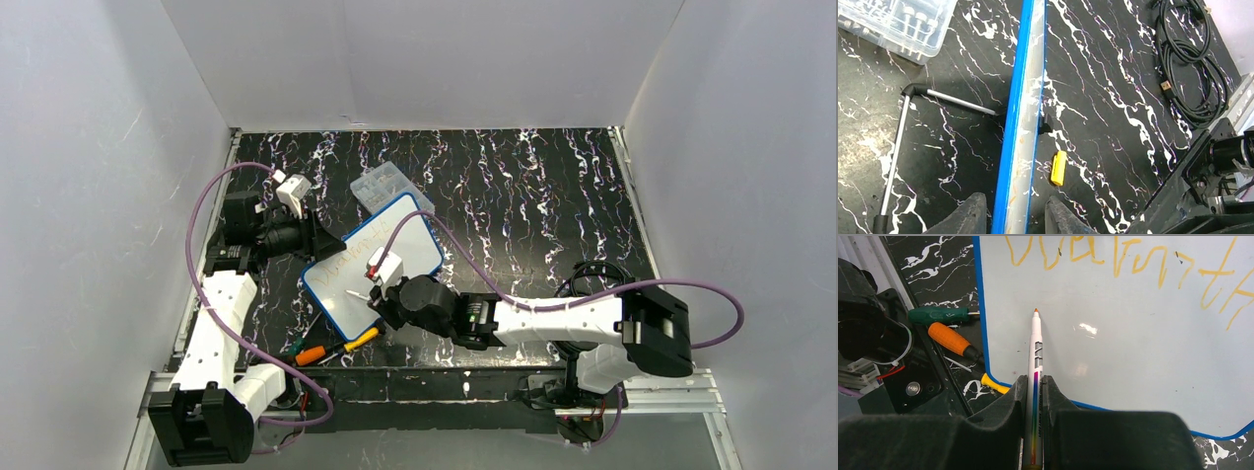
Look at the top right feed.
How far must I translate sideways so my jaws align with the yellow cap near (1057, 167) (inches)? 1.9 in to the right
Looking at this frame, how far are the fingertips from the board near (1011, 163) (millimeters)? about 16 mm
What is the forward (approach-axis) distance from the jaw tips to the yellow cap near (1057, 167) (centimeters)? about 16.7 cm
